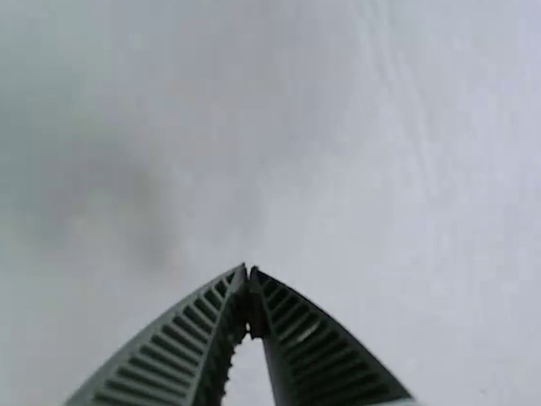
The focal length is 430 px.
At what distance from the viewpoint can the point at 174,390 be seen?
8.3 cm

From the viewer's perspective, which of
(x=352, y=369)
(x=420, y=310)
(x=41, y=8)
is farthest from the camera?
(x=420, y=310)

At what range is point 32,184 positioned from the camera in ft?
0.48

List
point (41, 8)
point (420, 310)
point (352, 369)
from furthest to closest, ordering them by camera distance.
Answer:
point (420, 310) → point (41, 8) → point (352, 369)

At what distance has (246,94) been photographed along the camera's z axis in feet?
0.51

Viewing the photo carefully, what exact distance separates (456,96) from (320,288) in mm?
89

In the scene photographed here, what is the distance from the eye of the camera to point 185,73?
0.15 metres

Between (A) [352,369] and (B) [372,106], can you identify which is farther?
(B) [372,106]

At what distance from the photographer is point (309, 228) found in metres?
0.16

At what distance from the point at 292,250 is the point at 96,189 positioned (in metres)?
0.07

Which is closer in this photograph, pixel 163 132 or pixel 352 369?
pixel 352 369

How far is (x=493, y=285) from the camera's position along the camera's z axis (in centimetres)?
17.0

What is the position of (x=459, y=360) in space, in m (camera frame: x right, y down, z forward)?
(0.074, 0.062, 0.171)

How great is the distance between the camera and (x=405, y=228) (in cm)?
16.4

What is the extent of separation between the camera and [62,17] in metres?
0.14

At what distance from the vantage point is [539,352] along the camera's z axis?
0.574ft

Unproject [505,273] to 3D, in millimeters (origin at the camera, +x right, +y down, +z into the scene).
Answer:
(92, 28, 171)

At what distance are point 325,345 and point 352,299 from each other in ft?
0.24

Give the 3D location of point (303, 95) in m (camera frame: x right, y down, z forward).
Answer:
(0.012, -0.039, 0.157)

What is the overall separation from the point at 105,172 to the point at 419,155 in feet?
0.37

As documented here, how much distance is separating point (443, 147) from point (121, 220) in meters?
0.12

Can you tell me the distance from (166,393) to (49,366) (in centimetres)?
9.2
